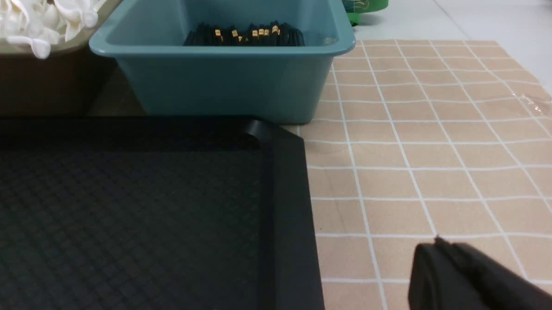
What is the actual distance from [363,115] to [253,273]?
0.761 feet

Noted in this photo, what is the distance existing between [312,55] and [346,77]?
17.7 centimetres

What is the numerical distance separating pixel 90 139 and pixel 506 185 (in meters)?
0.375

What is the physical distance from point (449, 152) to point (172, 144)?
0.853 feet

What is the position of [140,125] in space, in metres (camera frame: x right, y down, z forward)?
(-0.128, -0.028, 0.404)

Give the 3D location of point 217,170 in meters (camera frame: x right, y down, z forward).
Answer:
(-0.051, 0.014, 0.365)

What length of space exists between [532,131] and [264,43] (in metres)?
0.332

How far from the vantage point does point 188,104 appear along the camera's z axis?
0.401 m

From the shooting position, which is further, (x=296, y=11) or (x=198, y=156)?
(x=296, y=11)

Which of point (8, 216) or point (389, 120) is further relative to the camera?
point (389, 120)

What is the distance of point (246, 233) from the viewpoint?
30.6 cm

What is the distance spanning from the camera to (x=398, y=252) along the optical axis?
0.967ft

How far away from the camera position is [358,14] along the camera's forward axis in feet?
2.123

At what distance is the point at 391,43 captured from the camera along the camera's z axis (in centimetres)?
59.7

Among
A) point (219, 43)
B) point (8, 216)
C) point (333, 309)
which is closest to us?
point (333, 309)

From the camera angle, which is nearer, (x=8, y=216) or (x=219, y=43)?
(x=8, y=216)

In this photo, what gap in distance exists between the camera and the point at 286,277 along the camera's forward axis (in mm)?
240

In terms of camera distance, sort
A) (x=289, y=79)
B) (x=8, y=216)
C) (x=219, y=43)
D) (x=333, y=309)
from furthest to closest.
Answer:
(x=219, y=43)
(x=289, y=79)
(x=8, y=216)
(x=333, y=309)

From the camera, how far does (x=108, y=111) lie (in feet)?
1.461

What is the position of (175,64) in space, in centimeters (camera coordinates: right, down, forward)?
(-8.5, -7.6, 36.0)

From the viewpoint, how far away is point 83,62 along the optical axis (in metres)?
0.396

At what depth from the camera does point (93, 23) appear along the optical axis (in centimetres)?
39.2

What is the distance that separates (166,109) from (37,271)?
183mm
